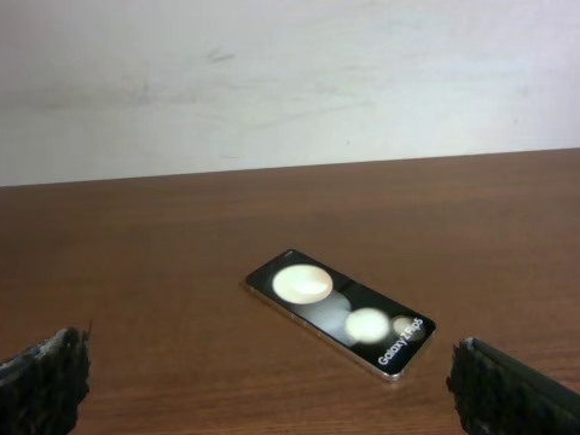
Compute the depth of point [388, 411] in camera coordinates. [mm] 265 mm
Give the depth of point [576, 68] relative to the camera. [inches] 23.0 in
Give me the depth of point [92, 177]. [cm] 60.7 cm
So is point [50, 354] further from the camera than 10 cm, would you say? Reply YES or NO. NO
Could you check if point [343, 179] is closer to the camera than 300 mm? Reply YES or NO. NO
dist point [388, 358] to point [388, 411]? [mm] 39 mm
